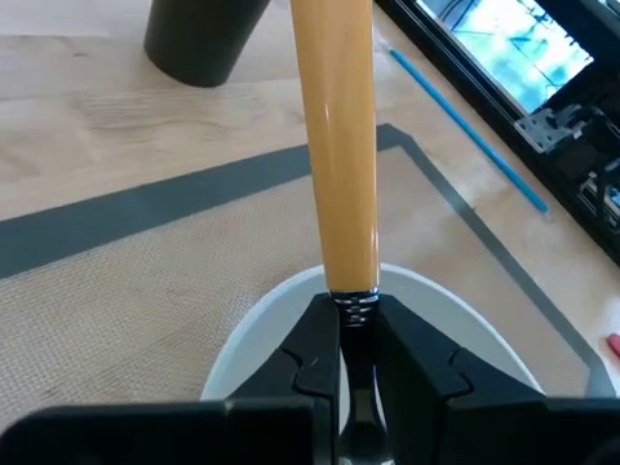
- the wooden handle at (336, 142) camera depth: 9.1 centimeters.
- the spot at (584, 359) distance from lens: 33.7 centimeters.
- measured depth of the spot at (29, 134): 19.9 centimeters.
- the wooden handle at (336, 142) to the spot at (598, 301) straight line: 43.5 centimeters.
